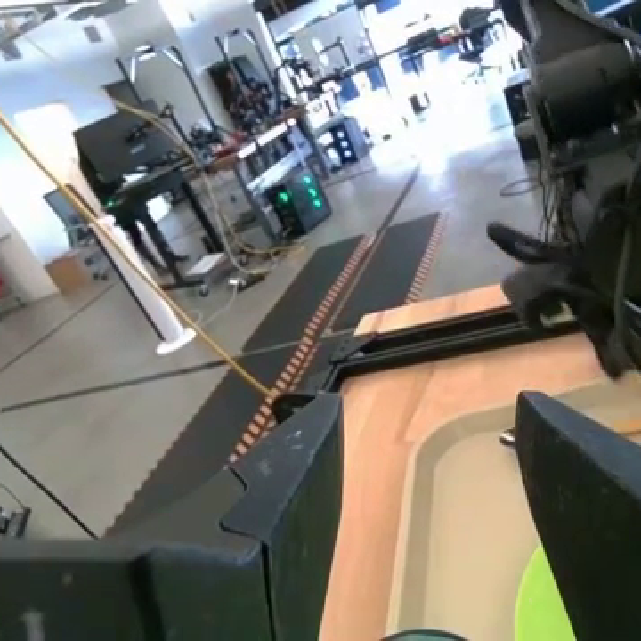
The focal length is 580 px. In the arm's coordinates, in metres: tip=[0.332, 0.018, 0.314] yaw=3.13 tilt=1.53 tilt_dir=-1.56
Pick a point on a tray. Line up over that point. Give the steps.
Tray: at (469, 542)
Going straight down, the gripper lands: below the image
Error right in the image ≈ -0.044 m
Error up in the image ≈ 0.289 m
Image right, in the arm's axes = (cos(yaw), sin(yaw)) = (cos(3.13), sin(3.13)) = (-1.000, 0.012)
Image up, in the arm's axes = (-sin(yaw), cos(yaw)) = (-0.012, -1.000)
Move = error right * image right + error up * image up = -0.044 * (-1.000, 0.012) + 0.289 * (-0.012, -1.000) = (0.041, -0.290) m
New position = tip + move = (0.332, 0.018) + (0.041, -0.290) = (0.373, -0.272) m
Distance to move = sqrt(0.041^2 + (-0.290)^2) = 0.293 m
Lined up before the move (within 0.02 m)? 0.293 >= 0.02, so no
